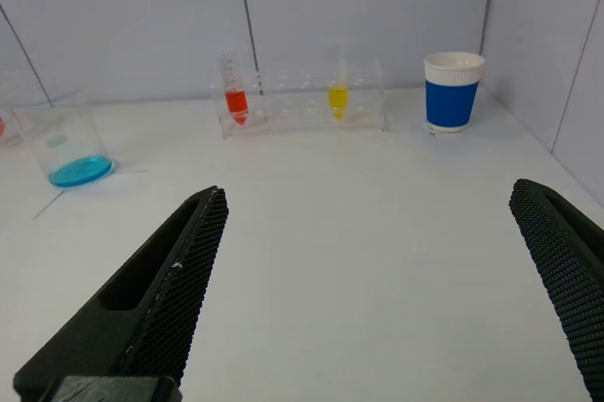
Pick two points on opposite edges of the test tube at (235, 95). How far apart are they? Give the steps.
Physical span ≈ 9.8 cm
Edge pixels: (227, 54), (241, 125)
Apparent span = sqrt((241 - 227)^2 + (125 - 54)^2) = 72 px
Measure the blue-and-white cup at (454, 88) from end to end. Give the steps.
Physical span ≈ 11.1 cm
Edge pixels: (454, 52), (454, 132)
Apparent span = 132 - 52 = 80 px
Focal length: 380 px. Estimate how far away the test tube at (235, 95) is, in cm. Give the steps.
Depth = focal length * physical span / apparent span = 380 * 9.8 / 72 = 51.7 cm
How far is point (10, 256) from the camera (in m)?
0.359
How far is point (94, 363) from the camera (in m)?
0.065
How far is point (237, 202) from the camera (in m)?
0.413
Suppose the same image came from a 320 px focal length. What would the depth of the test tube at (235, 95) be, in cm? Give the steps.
Depth = focal length * physical span / apparent span = 320 * 9.8 / 72 = 43.6 cm
